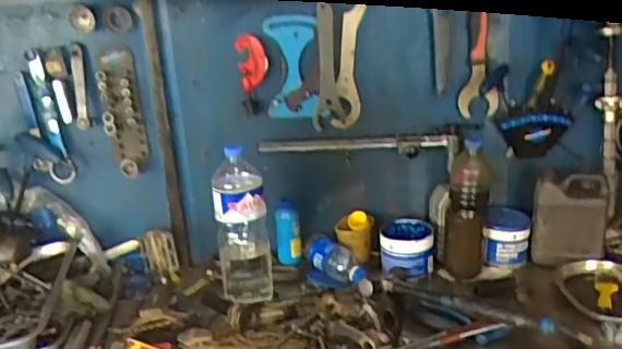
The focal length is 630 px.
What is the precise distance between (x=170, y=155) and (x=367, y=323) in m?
0.525

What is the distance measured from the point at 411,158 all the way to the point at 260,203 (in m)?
0.310

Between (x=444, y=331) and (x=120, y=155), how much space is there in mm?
695

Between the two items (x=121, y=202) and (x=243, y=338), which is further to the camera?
(x=121, y=202)

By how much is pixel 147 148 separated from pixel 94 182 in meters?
0.150

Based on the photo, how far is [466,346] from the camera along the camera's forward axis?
38.25 inches

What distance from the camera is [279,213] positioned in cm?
124.0

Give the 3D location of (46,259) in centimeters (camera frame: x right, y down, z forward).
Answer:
(-53.2, 17.0, 126.4)

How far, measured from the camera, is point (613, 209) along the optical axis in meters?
1.212

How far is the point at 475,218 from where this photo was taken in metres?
1.158

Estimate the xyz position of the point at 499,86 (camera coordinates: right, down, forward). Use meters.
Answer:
(0.343, -0.160, 1.146)

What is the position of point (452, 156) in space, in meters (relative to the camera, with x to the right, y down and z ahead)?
(0.270, -0.034, 1.199)

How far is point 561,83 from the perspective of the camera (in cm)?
111.7

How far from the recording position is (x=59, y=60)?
118.1cm

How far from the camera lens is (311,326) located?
1.031 m

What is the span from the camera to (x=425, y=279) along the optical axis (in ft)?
3.902

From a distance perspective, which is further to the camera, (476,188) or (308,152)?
(308,152)

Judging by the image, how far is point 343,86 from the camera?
3.946 ft

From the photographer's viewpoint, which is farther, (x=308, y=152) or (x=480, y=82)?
(x=308, y=152)

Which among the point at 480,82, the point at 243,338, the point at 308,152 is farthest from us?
the point at 308,152

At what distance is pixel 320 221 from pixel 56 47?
60.9cm

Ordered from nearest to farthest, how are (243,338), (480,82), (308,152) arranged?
(243,338)
(480,82)
(308,152)

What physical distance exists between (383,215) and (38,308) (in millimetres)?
674
